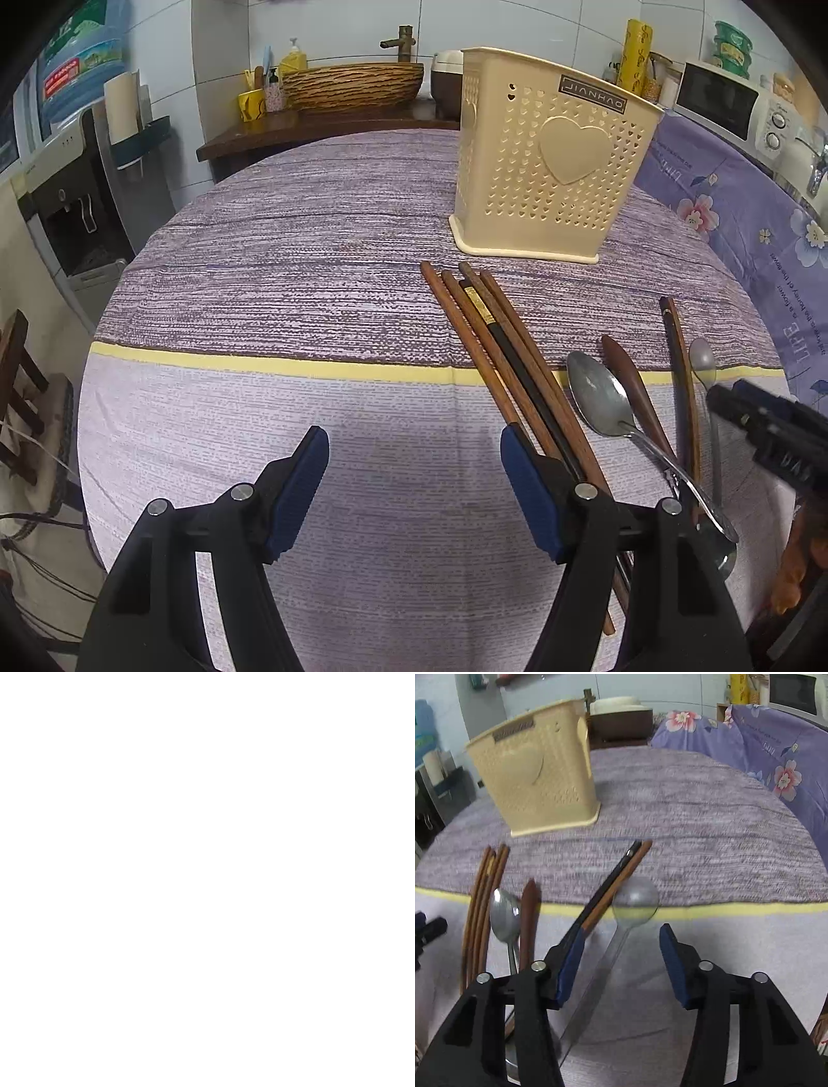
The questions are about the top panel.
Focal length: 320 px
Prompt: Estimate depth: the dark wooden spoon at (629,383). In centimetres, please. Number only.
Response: 15.3

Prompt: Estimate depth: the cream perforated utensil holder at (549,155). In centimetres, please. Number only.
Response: 16.5

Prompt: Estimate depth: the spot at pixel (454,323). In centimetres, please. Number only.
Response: 18.2

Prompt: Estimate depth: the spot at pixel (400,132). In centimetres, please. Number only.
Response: 47.1

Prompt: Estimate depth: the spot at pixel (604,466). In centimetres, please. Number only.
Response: 13.3

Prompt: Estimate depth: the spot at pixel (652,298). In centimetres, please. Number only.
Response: 22.0

